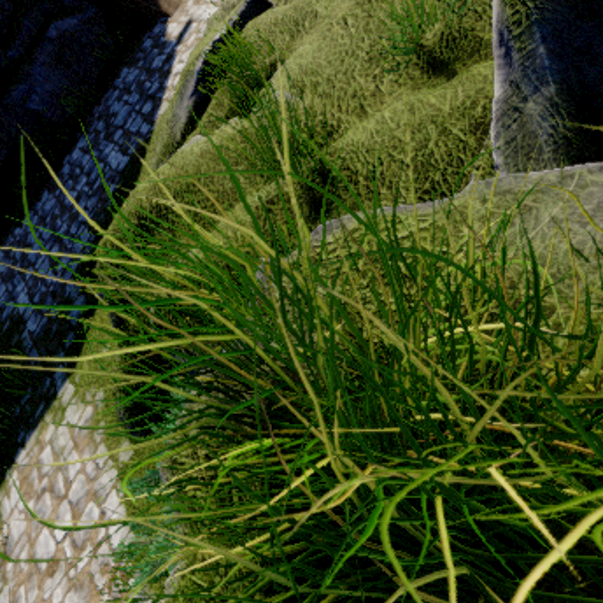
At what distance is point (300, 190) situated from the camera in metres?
4.15

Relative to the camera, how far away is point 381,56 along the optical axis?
14.7 ft

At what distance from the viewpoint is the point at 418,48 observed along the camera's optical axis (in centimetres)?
438

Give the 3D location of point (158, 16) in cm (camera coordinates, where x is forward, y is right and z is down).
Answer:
(1078, -270, -533)

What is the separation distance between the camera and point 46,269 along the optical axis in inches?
357

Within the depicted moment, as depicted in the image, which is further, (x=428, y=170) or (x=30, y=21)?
(x=30, y=21)

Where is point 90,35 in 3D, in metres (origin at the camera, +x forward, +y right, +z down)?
(11.28, -4.18, -5.22)

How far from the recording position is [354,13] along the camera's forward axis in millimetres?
4846

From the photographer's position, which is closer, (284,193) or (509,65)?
(509,65)

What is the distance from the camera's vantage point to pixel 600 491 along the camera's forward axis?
0.70 meters

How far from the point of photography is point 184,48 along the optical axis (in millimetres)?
9242

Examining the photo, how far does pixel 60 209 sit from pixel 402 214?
9216 mm

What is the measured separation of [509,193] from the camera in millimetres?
1749

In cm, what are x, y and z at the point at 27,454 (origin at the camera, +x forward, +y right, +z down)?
(669, -334, 188)

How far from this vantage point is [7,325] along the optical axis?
29.9 feet

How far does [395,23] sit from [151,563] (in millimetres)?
4238

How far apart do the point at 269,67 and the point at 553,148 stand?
4443 millimetres

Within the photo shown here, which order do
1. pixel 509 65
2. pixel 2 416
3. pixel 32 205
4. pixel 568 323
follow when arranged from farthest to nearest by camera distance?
pixel 32 205
pixel 2 416
pixel 509 65
pixel 568 323

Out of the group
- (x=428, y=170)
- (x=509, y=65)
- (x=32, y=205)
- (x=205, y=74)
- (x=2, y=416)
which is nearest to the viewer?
(x=509, y=65)

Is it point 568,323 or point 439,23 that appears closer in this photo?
point 568,323

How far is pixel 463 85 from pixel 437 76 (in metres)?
0.39

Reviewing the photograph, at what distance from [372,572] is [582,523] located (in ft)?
2.11

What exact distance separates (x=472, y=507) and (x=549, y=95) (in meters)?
2.14
